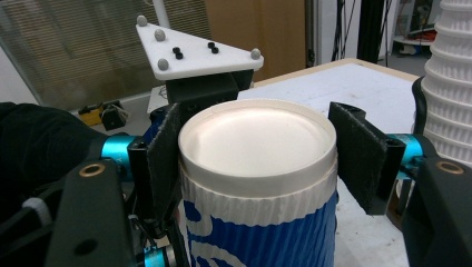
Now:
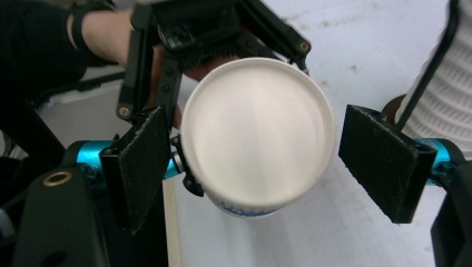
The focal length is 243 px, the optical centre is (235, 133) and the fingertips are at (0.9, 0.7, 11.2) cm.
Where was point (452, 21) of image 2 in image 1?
[419, 103]
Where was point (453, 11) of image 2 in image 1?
[418, 95]
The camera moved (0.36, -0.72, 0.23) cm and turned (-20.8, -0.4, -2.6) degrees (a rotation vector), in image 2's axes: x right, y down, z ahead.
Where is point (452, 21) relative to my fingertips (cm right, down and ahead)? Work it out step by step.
Same point in image 1: (419, 103)
Lens distortion: small
Corrected for the turn = (419, 103) rotated by (20.8, 0.4, 2.6) degrees = (447, 14)
Disparity in y = 14 − 21 = -7 px, too small to triangulate
Depth by eye ≈ 15.6 cm
Right of the camera = (x − centre x) × depth ÷ focal length = (452 − 235) × 15.6 ÷ 243 = 13.9 cm
Down from the camera = (y − centre y) × depth ÷ focal length = (21 − 133) × 15.6 ÷ 243 = -7.2 cm
From the fingertips = (right, down, depth) − fingertips = (13.9, -7.2, 15.6) − (0.9, 0.7, 11.2) = (13.0, -7.9, 4.4) cm
Between the fingers? no
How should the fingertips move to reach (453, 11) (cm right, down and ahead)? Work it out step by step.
Same point in image 1: (418, 95)
Lens distortion: small
Corrected for the turn = (418, 95) rotated by (20.8, 0.4, 2.6) degrees = (449, 4)
Disparity in y = 4 − 11 = -7 px, too small to triangulate
Depth by eye ≈ 15.8 cm
Right of the camera = (x − centre x) × depth ÷ focal length = (453 − 235) × 15.8 ÷ 243 = 14.2 cm
Down from the camera = (y − centre y) × depth ÷ focal length = (11 − 133) × 15.8 ÷ 243 = -7.9 cm
From the fingertips = (right, down, depth) − fingertips = (14.2, -7.9, 15.8) − (0.9, 0.7, 11.2) = (13.3, -8.6, 4.6) cm
Between the fingers? no
